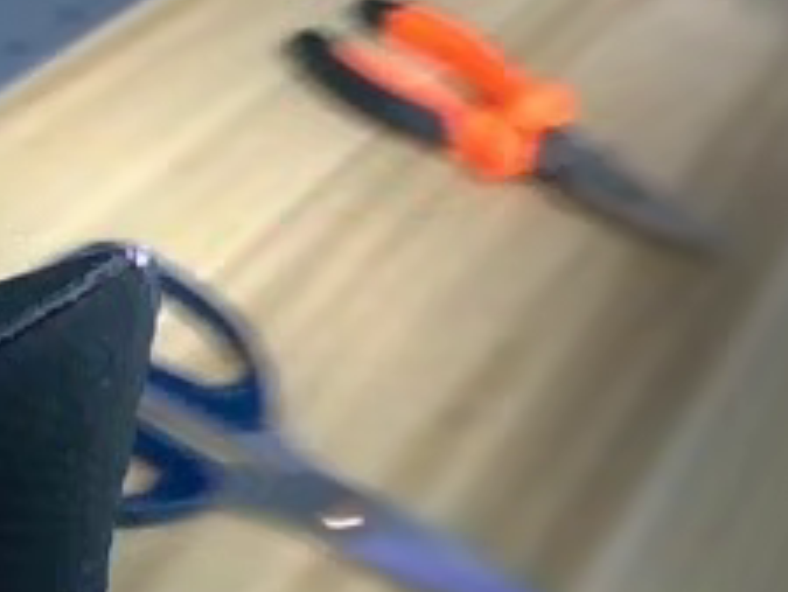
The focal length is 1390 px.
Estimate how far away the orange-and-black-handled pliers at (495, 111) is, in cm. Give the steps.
True size ≈ 12.8 cm
Edge pixels: (354, 36), (685, 211)
Apparent size = √((685 - 354)² + (211 - 36)²) = 374 px
Distance = focal length × true size / apparent size = 1390 × 12.8 / 374 = 47.6 cm
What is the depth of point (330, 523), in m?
0.34
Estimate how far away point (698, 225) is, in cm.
44.0
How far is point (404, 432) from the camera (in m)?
0.36
